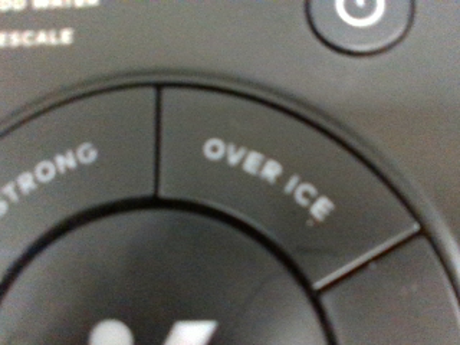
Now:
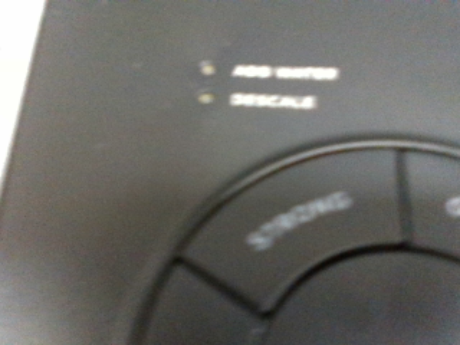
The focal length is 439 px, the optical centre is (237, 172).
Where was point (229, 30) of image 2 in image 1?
out of view
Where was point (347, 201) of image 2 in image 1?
[93, 154]
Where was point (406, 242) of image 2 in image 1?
[157, 194]
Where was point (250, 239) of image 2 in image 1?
out of view
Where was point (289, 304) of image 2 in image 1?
[22, 275]
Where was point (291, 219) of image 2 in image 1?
[30, 178]
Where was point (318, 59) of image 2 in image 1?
out of view
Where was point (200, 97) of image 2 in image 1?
out of view
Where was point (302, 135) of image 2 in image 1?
[57, 77]
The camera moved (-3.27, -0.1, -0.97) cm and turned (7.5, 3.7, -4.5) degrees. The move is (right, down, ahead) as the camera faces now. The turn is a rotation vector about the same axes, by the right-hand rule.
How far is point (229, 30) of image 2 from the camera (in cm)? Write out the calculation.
Match in image 1: out of view, so can't triangulate
Depth by eye ≈ 6.8 cm
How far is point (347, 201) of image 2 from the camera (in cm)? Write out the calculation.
Match in image 1: (93, 154)
Lens distortion: small
Corrected for the turn = (93, 154) rotated by (-7.5, -3.7, 4.5) degrees = (60, 199)
Shift in x = 60 - 347 = -287 px
Pixels from centre = 60 - 237 = -177 px
Depth = (focal length * move right - pixels from centre * move ahead) / shift = (439 * (-3.27) - (-177) * (-0.97)) / (-287) = (-1435.53 - 171.69) / (-287) = -1607.22 / (-287) = 5.6 cm
